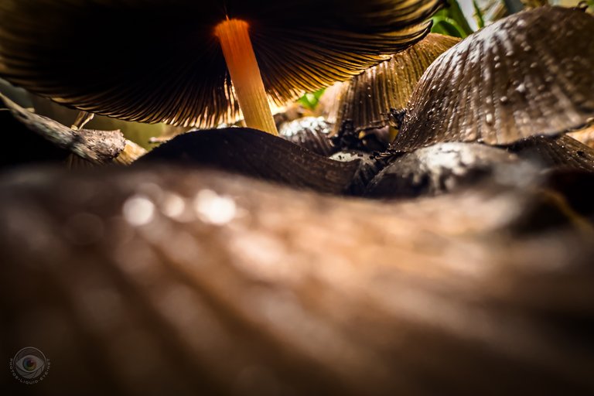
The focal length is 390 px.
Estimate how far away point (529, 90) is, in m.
0.049
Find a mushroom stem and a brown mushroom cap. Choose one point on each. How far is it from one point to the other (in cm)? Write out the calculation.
Mushroom stem: pixel (246, 75), depth ≈ 6.7 cm
Brown mushroom cap: pixel (387, 86), depth ≈ 9.2 cm
Difference across the image ≈ 3.0 cm
Depth difference = 9.2 - 6.7 = 2.5 cm
Straight-line distance = √(difference across the image² + depth difference²) = √(3.0² + 2.5²) = 3.9 cm
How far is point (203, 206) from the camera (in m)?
0.026
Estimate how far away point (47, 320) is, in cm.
2.0
